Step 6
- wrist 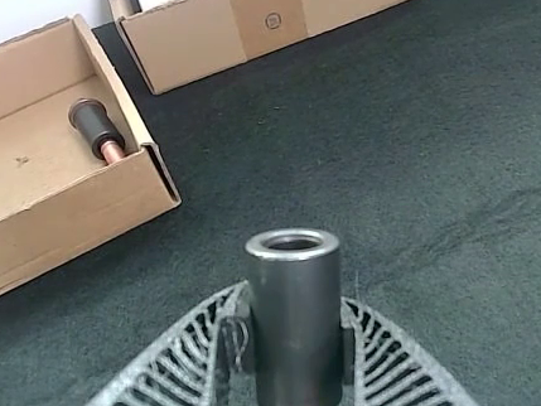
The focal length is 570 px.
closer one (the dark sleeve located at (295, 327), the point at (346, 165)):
The dark sleeve located at (295, 327).
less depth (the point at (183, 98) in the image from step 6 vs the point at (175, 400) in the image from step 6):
The point at (175, 400) in the image from step 6.
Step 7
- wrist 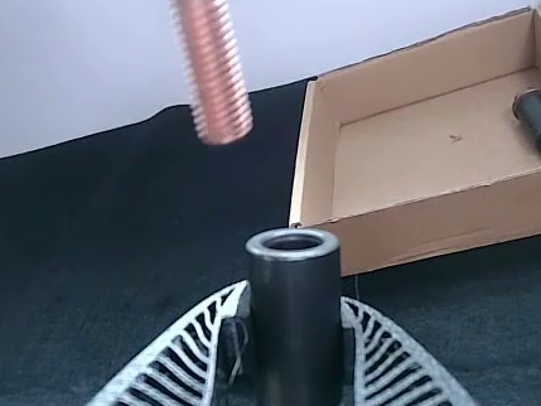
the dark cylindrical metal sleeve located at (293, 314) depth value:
120 millimetres.
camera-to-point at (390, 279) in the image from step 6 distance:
237 millimetres.
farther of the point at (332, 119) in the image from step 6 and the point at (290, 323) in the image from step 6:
The point at (332, 119) in the image from step 6.
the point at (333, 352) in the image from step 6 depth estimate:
122 millimetres.
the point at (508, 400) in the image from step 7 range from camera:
221 millimetres.
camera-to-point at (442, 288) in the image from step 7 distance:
280 millimetres.
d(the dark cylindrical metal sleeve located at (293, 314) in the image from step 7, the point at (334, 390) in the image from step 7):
22 millimetres.
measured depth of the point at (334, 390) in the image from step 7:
127 millimetres.
